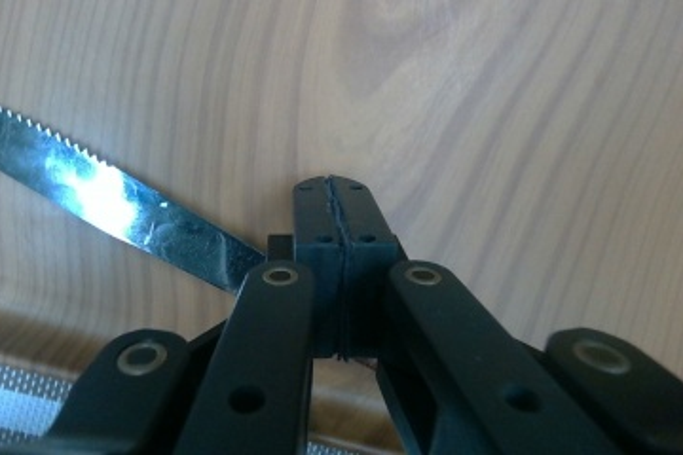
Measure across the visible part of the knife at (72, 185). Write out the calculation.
Actual span ≈ 1.5 cm
Opposite edges: (61, 205), (91, 154)
Span in pixels = sqrt((91 - 61)^2 + (205 - 154)^2) = 59 px
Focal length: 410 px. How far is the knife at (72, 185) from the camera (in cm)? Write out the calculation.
Depth = focal length * actual span / span in pixels = 410 * 1.5 / 59 = 10.4 cm
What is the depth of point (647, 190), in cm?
11.6
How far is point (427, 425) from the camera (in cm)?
6.5
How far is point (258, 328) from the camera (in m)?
0.06
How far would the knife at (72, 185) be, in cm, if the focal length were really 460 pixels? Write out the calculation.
Depth = focal length * actual span / span in pixels = 460 * 1.5 / 59 = 11.7 cm
